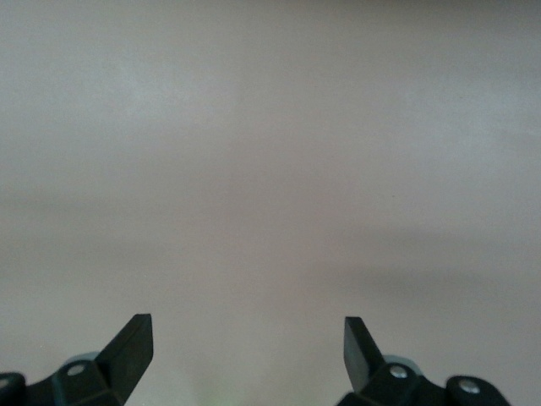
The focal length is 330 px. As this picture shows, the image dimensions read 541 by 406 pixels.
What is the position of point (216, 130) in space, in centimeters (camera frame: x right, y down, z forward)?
(-9.8, -12.9, 57.2)

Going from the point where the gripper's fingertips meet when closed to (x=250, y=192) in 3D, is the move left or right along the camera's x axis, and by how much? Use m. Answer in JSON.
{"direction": "left", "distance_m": 0.029}

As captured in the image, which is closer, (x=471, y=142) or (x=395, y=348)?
(x=471, y=142)

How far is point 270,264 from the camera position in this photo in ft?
2.00

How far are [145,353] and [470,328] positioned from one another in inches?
25.94

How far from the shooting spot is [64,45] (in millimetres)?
557

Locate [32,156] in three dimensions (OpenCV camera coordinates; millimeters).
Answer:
(-438, -88, 591)

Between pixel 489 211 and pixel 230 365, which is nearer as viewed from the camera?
pixel 489 211

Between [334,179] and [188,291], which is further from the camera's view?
[188,291]

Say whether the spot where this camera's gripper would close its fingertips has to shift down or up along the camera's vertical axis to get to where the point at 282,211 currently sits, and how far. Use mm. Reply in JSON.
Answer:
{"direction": "up", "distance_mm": 46}

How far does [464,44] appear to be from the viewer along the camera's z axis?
0.53 metres

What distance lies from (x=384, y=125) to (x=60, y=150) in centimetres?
57.8

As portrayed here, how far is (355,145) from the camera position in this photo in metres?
0.57

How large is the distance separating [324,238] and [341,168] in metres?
0.13

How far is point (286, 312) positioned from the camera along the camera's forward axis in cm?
62.4

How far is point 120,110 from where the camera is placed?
0.57m

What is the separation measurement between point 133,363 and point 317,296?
1.696 ft

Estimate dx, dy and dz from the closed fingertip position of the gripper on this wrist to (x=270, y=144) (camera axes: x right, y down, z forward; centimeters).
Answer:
(0.8, -16.5, 40.8)

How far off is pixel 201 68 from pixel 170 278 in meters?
0.39

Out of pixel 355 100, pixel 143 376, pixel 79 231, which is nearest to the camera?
pixel 355 100

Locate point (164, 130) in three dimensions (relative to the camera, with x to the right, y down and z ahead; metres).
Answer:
(-0.191, -0.130, 0.575)

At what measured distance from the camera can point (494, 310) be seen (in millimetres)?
606

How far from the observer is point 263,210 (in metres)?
0.59

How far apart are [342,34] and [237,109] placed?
0.21 metres

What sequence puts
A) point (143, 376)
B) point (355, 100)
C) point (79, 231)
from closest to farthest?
point (355, 100), point (79, 231), point (143, 376)

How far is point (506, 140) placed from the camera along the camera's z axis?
55.5 centimetres

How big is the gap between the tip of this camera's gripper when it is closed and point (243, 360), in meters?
0.54
